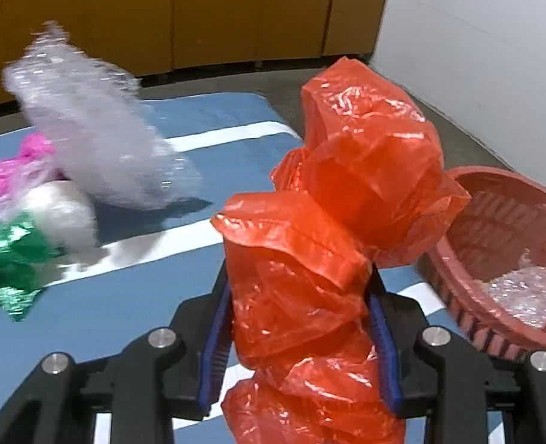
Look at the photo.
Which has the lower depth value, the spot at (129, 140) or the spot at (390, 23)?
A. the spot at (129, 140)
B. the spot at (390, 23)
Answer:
A. the spot at (129, 140)
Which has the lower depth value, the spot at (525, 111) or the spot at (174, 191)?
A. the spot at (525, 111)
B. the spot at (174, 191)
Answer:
B. the spot at (174, 191)
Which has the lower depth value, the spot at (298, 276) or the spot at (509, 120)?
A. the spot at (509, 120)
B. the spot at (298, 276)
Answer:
B. the spot at (298, 276)
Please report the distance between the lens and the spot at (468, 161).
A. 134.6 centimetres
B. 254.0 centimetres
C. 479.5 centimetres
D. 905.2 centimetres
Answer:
A. 134.6 centimetres
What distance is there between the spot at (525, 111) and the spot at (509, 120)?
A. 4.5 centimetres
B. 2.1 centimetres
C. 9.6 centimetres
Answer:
C. 9.6 centimetres
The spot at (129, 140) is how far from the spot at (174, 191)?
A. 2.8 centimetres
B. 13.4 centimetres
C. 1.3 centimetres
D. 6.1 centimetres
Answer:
D. 6.1 centimetres
